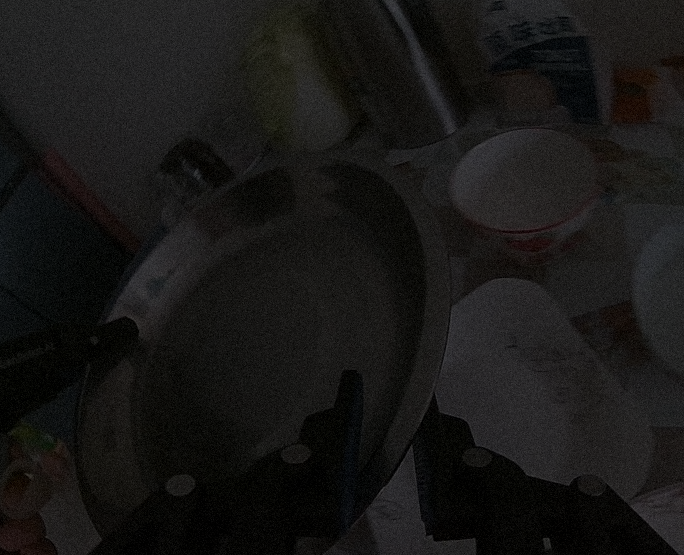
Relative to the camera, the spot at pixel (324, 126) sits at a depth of 48 cm.
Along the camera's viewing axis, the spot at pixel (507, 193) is 30 cm out.
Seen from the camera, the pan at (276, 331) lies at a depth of 18 cm.
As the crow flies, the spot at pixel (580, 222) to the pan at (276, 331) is 20 cm.
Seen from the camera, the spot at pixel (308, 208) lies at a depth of 20 cm.
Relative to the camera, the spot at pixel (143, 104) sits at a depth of 79 cm.
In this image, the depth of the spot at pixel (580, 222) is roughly 21 cm.
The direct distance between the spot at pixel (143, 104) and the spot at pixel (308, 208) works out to 86 cm.
